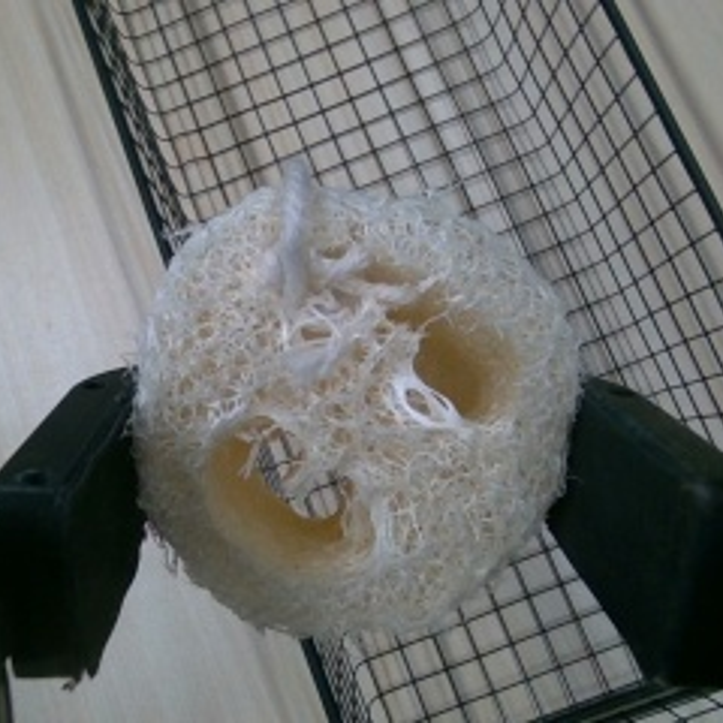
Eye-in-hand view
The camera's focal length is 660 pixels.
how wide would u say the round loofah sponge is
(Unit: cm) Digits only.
5.4
